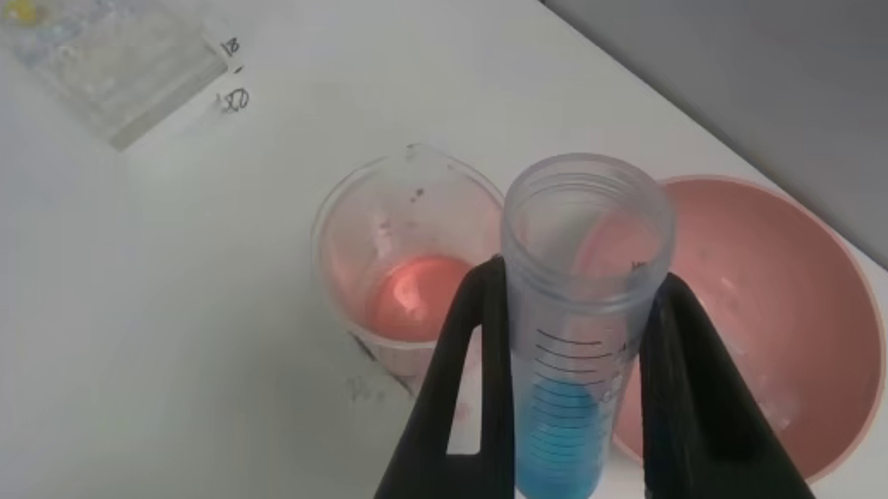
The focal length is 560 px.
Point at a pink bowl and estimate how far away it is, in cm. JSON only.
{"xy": [767, 268], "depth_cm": 29.9}
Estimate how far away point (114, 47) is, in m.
0.317
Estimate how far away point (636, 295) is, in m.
0.105
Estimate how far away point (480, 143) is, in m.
0.346
